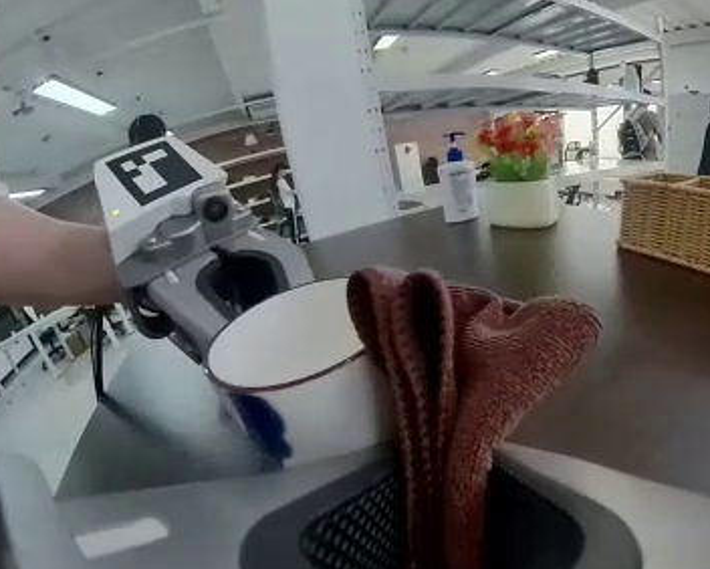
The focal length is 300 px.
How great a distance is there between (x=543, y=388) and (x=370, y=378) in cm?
5.5

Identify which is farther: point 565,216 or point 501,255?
point 565,216

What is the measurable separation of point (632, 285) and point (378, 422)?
11.48 inches

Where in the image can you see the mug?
[297,366]

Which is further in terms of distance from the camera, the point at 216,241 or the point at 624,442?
the point at 216,241

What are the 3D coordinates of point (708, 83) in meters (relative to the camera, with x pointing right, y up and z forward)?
(5.290, 3.481, 2.193)

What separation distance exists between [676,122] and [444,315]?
613.9 centimetres

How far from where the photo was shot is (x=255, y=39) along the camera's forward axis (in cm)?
320.4

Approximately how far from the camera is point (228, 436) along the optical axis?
206 millimetres

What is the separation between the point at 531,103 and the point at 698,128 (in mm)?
4273

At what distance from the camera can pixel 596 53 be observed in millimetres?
1616

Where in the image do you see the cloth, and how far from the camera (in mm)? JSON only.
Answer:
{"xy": [448, 392], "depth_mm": 82}

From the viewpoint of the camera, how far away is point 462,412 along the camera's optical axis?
0.259ft

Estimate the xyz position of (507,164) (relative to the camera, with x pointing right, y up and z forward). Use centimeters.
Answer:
(23.0, 19.5, 42.1)

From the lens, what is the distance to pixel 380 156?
2.884 ft

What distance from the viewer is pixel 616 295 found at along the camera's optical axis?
21.4 cm

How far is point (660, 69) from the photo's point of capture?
3.768 ft

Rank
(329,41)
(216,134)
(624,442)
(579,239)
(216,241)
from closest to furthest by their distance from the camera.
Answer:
(624,442) → (216,241) → (579,239) → (329,41) → (216,134)

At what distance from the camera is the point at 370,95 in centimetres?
81.9
